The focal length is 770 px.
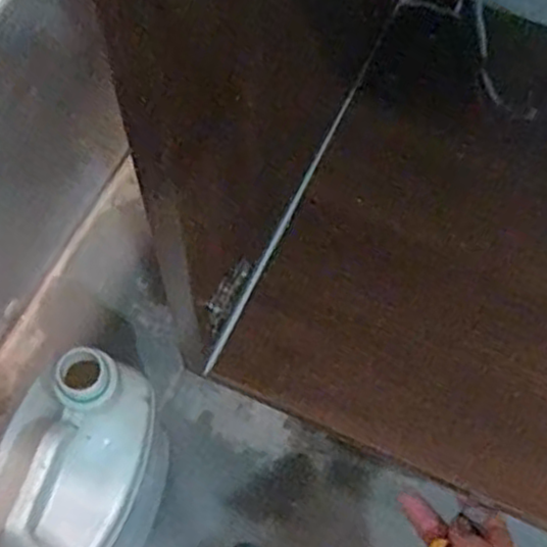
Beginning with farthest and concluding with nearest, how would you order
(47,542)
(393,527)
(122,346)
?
1. (122,346)
2. (393,527)
3. (47,542)

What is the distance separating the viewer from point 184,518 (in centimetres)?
74.8

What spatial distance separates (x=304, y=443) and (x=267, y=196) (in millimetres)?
299

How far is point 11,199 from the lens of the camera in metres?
0.687

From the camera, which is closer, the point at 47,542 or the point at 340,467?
the point at 47,542

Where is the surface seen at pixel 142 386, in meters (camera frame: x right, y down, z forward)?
(-0.109, 0.093, 0.625)

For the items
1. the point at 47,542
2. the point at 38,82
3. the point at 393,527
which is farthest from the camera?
the point at 393,527

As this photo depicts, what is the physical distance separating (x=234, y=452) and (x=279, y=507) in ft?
0.242

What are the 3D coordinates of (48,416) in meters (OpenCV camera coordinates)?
(-0.179, 0.114, 0.595)

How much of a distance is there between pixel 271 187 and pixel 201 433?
1.001 ft

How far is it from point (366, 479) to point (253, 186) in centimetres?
33.7

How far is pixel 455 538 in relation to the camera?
0.515 metres

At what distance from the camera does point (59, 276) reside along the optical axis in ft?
2.917

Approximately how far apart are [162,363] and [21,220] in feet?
0.712

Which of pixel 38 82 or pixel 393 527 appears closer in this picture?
pixel 38 82

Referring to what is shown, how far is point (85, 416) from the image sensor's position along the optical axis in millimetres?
581

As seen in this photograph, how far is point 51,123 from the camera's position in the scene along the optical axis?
0.698 meters

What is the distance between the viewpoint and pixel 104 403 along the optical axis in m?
0.586

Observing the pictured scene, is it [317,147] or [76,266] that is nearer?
[317,147]

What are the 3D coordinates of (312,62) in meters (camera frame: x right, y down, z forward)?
(0.030, -0.164, 0.617)

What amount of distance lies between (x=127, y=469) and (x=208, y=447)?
8.18 inches

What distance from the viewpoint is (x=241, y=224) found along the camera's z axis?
0.606 m

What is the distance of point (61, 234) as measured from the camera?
2.833 ft
